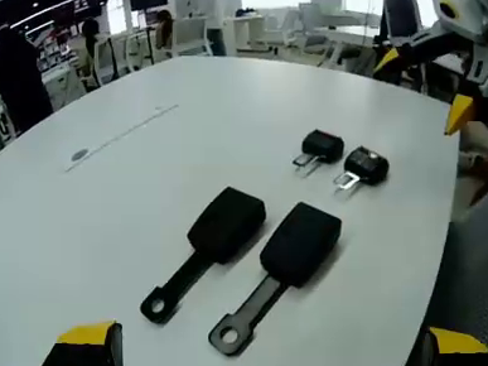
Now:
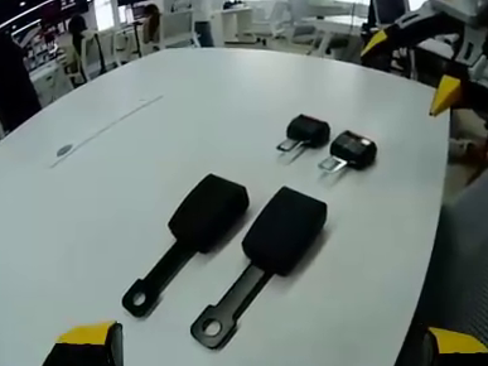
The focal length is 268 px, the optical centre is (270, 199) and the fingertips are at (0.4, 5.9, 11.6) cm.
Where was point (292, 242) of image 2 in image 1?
[307, 255]
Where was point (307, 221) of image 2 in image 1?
[322, 236]
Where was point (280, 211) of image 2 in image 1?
[296, 225]
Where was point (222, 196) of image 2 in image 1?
[240, 209]
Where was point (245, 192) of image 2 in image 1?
[262, 206]
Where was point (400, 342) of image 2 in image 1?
[407, 351]
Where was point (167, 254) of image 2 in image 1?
[185, 263]
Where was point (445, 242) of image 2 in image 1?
[453, 258]
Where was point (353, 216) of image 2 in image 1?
[366, 231]
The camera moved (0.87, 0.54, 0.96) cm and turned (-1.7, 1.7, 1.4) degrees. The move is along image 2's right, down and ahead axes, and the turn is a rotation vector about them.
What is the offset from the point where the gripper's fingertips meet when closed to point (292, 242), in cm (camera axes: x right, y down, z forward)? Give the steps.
Match in image 1: (307, 255)
Lens distortion: small
Without the rotation = (307, 255) rotated by (1.7, -1.7, -1.4) degrees = (300, 246)
Shift in x = 300 - 292 = 8 px, too small to triangulate
Estimated depth ≈ 21.6 cm
Right of the camera = (x - centre x) · depth / focal length = (292 - 270) · 21.6 / 268 = 1.8 cm
Down from the camera = (y - centre y) · depth / focal length = (242 - 199) · 21.6 / 268 = 3.5 cm
Offset = (right, down, depth) - fingertips = (1.8, 3.5, 21.6) - (0.4, 5.9, 11.6) = (1.4, -2.4, 10.0) cm
Between the fingers? no
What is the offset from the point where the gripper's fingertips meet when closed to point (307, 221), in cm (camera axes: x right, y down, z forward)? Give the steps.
Match in image 1: (322, 236)
Lens distortion: small
Without the rotation = (322, 236) rotated by (1.7, -1.7, -1.4) degrees = (314, 227)
Shift in x = 314 - 307 = 7 px, too small to triangulate
Estimated depth ≈ 22.6 cm
Right of the camera = (x - centre x) · depth / focal length = (307 - 270) · 22.6 / 268 = 3.1 cm
Down from the camera = (y - centre y) · depth / focal length = (221 - 199) · 22.6 / 268 = 1.9 cm
Offset = (right, down, depth) - fingertips = (3.1, 1.9, 22.6) - (0.4, 5.9, 11.6) = (2.7, -4.0, 11.0) cm
Between the fingers? no
